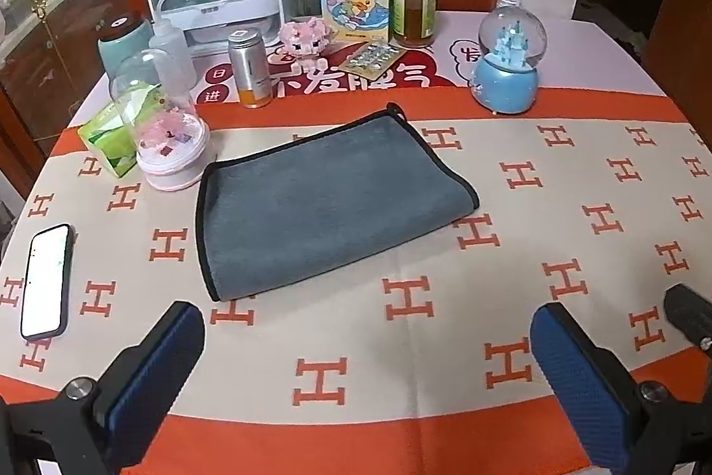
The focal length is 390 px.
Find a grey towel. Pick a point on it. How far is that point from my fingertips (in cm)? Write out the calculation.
Where the fingertips would meet: pixel (362, 297), depth: about 13.1 cm
Grey towel: pixel (330, 202), depth: about 43.1 cm
Ahead = object depth - fingertip depth = 43.1 - 13.1 = 30.0 cm
Right of the fingertips: about -3.5 cm
Down from the fingertips: about -2.6 cm
Total distance = sqrt(ahead^2 + right^2 + down^2) = sqrt(30.0^2 + (-3.5)^2 + (-2.6)^2) = 30.3 cm
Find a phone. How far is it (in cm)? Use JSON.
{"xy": [46, 281], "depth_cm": 36.5}
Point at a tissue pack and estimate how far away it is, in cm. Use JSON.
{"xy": [108, 139], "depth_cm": 44.5}
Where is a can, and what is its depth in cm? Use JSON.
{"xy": [251, 69], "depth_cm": 51.8}
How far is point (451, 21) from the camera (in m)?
0.745
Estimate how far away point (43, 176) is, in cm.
49.4
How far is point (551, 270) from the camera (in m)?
0.386
